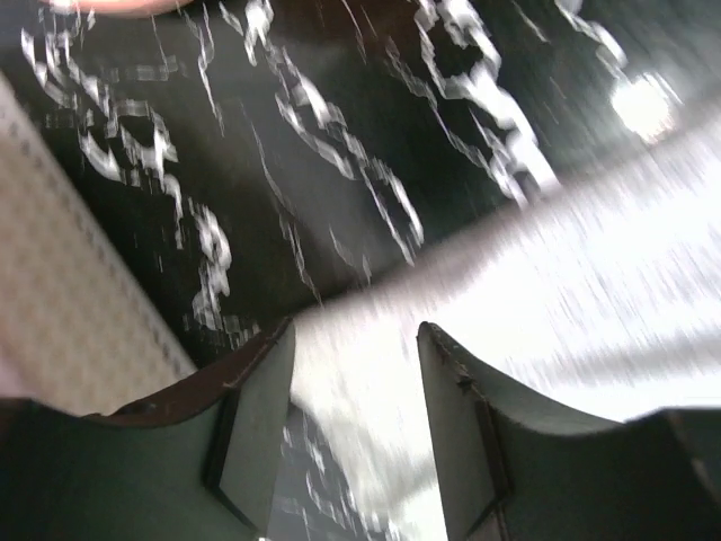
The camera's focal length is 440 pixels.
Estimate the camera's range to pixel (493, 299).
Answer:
19.5 centimetres
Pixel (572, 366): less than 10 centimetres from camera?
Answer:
no
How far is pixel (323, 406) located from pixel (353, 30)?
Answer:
19.0 centimetres
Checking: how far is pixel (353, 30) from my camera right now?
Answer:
16.9 centimetres
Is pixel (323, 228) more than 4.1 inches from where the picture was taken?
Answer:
yes
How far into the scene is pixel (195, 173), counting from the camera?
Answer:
21.6 centimetres
